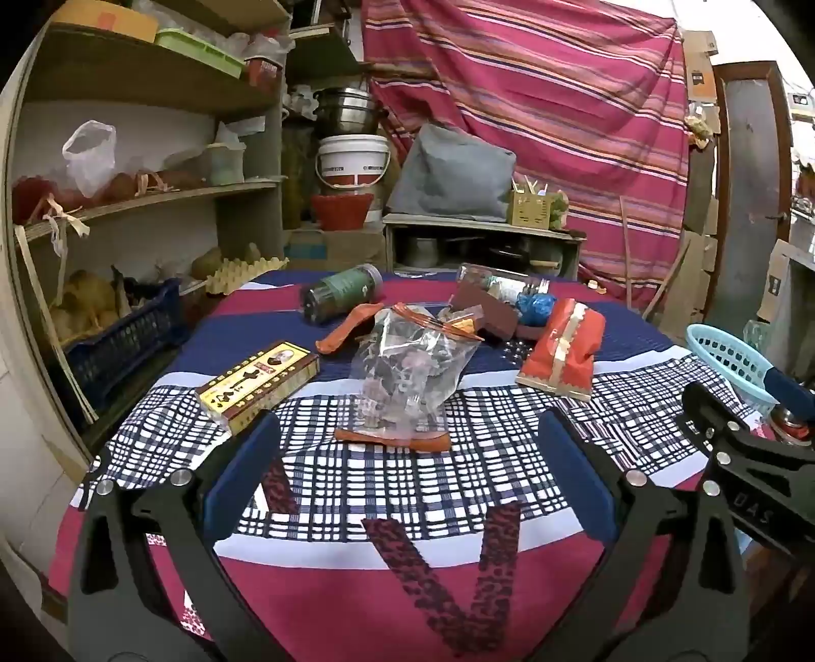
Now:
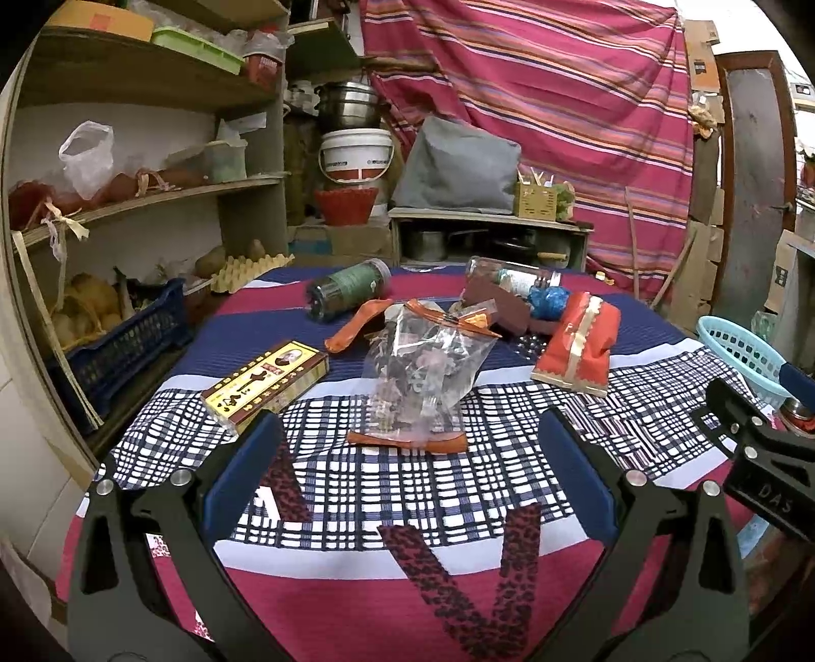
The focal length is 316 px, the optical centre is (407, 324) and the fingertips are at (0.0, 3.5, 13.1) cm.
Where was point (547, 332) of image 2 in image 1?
[533, 337]
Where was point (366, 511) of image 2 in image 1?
[351, 505]
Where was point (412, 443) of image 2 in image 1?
[397, 441]
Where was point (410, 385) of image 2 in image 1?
[396, 385]
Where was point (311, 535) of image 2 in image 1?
[298, 527]
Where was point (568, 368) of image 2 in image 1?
[552, 373]
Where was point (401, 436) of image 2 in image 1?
[387, 434]
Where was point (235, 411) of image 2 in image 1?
[228, 407]
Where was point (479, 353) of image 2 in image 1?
[463, 355]
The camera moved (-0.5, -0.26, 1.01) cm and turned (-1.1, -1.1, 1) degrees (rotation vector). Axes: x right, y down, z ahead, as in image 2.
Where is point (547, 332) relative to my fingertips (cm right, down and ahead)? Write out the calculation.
Same point in image 1: (533, 337)
Lens distortion: small
With the camera's turn undone = (533, 337) rotated by (1.1, 1.1, -1) degrees = (540, 329)
Shift in x = 540 − 547 = -7 px, too small to triangulate
Depth ≈ 32.5 cm
Right of the camera ≈ 15.6 cm
Down from the camera ≈ 0.9 cm
Offset = (right, down, depth) − fingertips = (15.6, 0.9, 32.5) − (0.0, 3.5, 13.1) = (15.6, -2.6, 19.4) cm
If I closed now, would that point be between the fingertips? no
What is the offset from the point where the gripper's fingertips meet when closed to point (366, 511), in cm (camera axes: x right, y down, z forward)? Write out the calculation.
Same point in image 1: (351, 505)
Lens distortion: too large to triangulate
Depth ≈ 16.9 cm
Right of the camera ≈ -2.5 cm
Down from the camera ≈ 11.6 cm
Offset = (right, down, depth) − fingertips = (-2.5, 11.6, 16.9) − (0.0, 3.5, 13.1) = (-2.5, 8.1, 3.8) cm
If I closed now, would that point be between the fingertips? no
